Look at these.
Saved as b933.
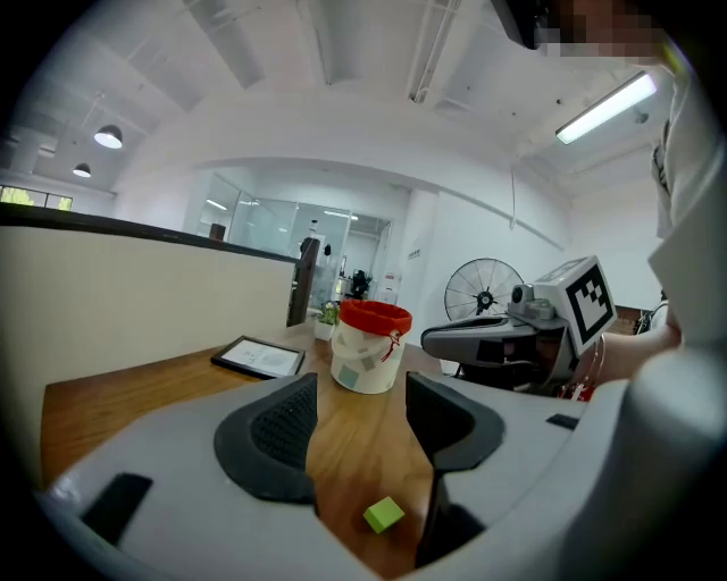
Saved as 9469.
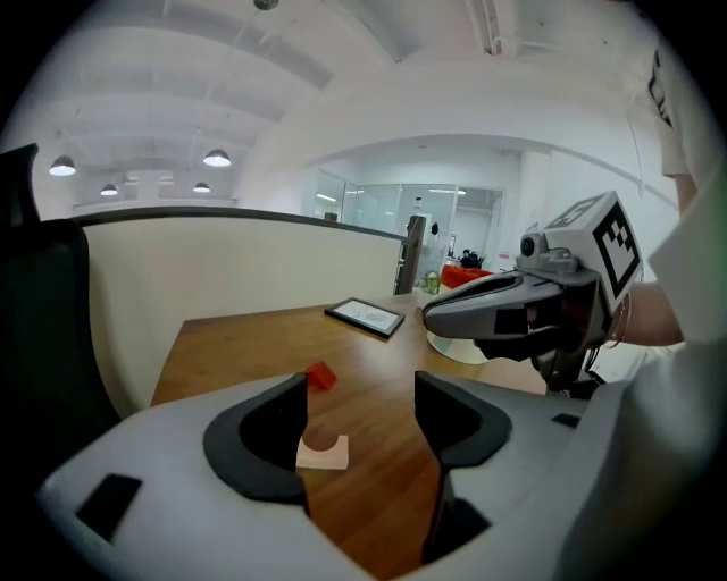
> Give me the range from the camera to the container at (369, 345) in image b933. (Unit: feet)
1.2 ft
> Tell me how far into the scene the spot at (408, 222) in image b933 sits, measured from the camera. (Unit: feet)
10.3 ft
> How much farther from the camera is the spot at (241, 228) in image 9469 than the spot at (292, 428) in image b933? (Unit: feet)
1.0 ft
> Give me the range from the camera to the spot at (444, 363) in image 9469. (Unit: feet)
1.1 ft
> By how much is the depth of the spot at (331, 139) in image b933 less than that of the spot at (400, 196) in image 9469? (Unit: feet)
6.7 ft
